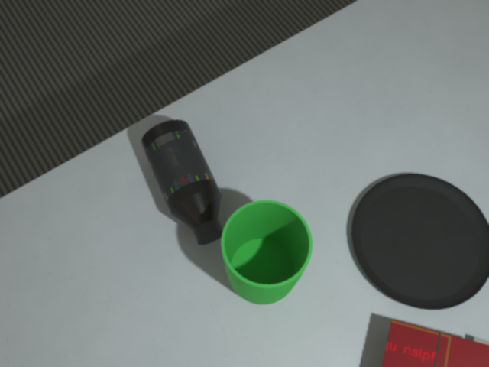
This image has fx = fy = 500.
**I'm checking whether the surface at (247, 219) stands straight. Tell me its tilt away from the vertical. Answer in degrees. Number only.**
2

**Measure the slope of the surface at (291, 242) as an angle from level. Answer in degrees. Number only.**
87

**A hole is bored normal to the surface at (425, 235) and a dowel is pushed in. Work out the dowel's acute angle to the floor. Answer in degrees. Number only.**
90

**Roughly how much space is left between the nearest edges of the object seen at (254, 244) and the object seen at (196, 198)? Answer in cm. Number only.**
1.3

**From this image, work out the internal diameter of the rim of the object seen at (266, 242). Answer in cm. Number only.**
7.6

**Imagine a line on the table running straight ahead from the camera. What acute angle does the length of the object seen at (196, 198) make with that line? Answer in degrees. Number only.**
25

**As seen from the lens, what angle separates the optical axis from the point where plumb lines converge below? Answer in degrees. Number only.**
24

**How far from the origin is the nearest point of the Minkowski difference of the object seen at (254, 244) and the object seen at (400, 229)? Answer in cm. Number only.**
6.1

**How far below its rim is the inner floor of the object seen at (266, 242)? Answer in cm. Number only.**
9.6

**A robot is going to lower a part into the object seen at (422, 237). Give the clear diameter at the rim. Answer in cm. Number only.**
15.1

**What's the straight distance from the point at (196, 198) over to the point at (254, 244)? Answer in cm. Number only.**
8.6

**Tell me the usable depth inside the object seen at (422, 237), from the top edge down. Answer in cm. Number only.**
0.9

